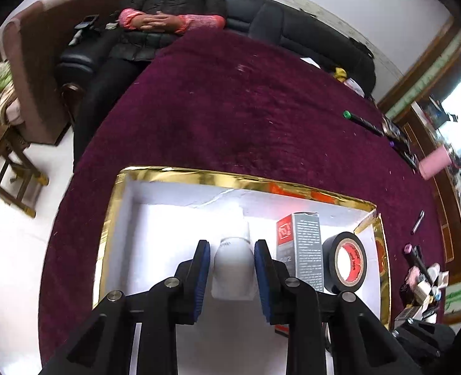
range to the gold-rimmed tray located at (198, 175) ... 11 cm
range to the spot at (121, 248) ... 10 cm
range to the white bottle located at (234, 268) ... 10 cm
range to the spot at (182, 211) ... 14 cm
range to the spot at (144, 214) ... 13 cm
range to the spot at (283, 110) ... 24 cm
